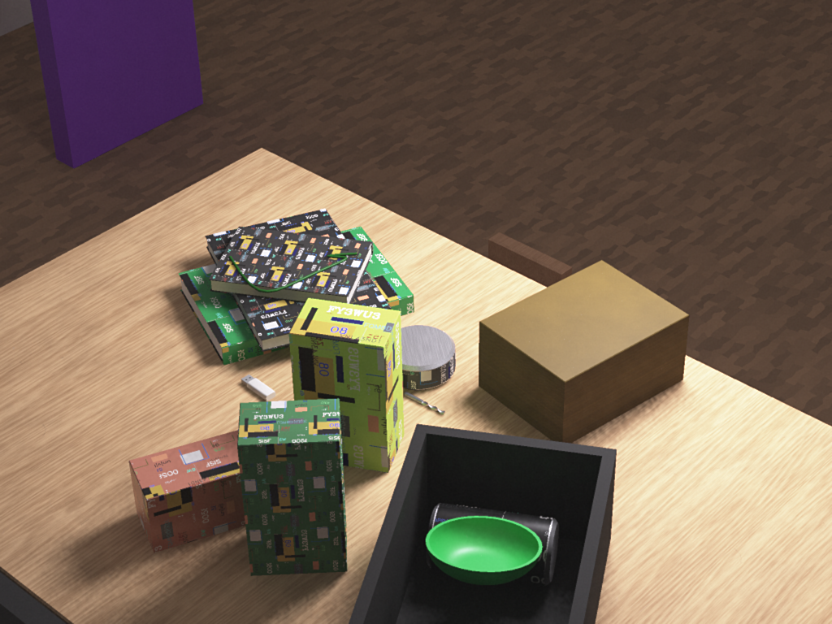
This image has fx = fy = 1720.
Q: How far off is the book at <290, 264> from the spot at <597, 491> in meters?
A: approximately 0.57 m
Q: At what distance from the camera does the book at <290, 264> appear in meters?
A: approximately 2.05 m
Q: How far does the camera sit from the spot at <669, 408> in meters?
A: approximately 1.91 m
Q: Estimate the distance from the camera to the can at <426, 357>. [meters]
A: approximately 1.94 m
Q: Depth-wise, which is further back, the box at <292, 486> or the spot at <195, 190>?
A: the spot at <195, 190>
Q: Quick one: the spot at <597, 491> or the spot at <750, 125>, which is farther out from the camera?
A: the spot at <750, 125>
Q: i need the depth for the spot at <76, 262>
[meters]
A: approximately 2.16 m
